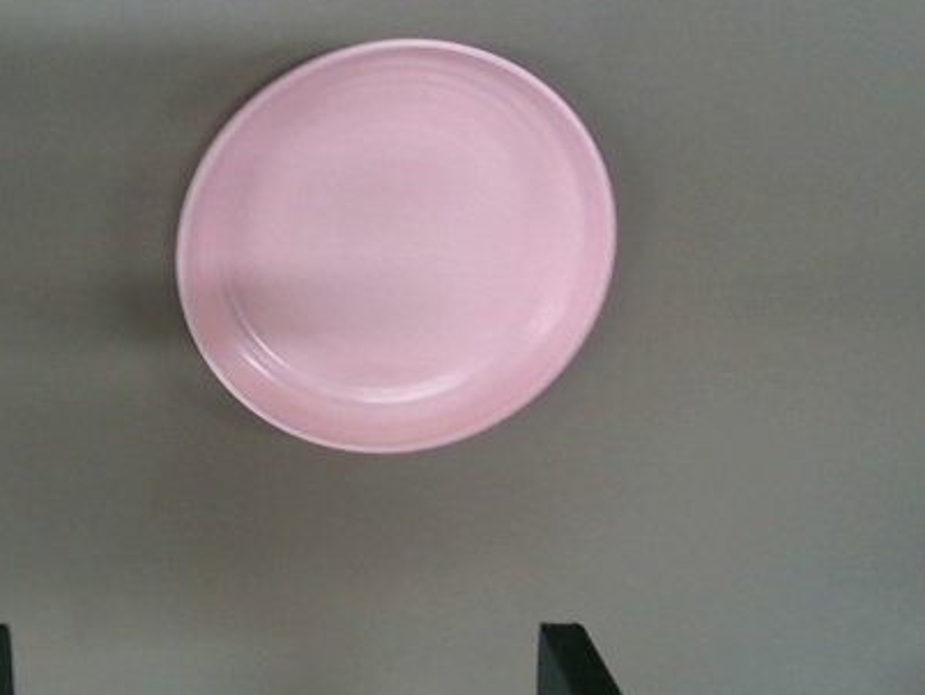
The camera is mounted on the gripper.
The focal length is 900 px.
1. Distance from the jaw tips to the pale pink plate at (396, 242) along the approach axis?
Roughly 26.3 centimeters ahead of the tips.
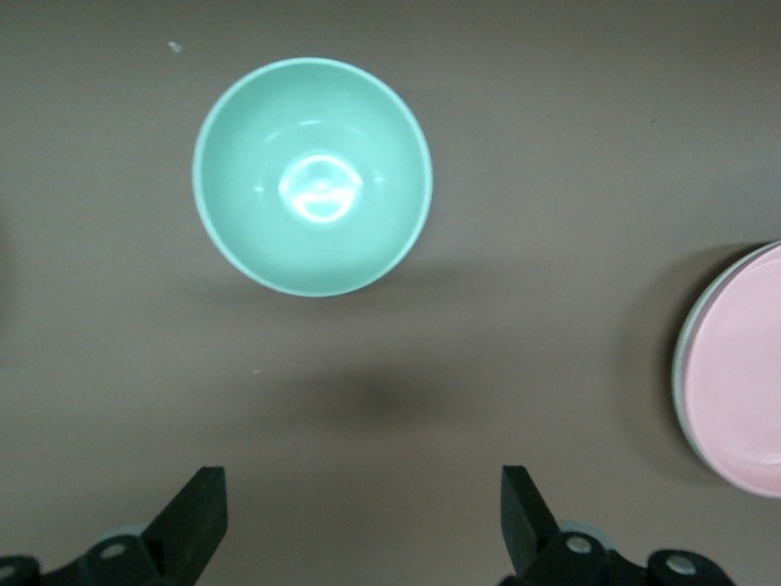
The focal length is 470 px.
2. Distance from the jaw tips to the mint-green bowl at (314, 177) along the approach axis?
Roughly 16.0 centimeters ahead of the tips.
